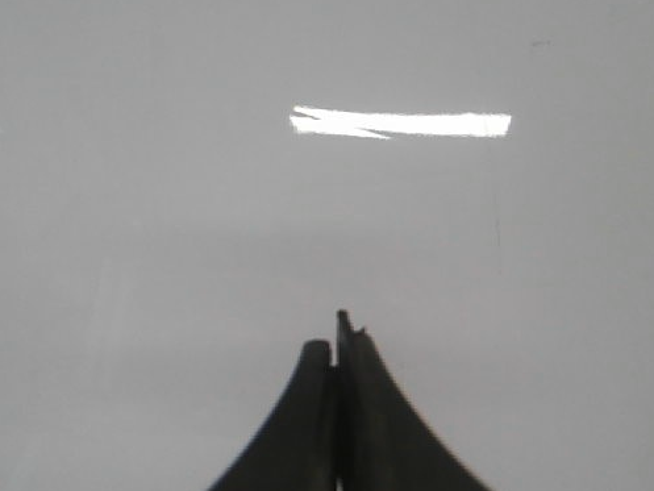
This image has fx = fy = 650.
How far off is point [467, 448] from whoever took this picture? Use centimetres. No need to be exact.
Around 35 cm.
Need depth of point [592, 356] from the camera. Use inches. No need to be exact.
I'd say 14 in.
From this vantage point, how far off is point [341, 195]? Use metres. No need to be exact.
0.34 m.
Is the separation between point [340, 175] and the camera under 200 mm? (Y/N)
N
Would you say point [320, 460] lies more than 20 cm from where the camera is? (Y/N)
N
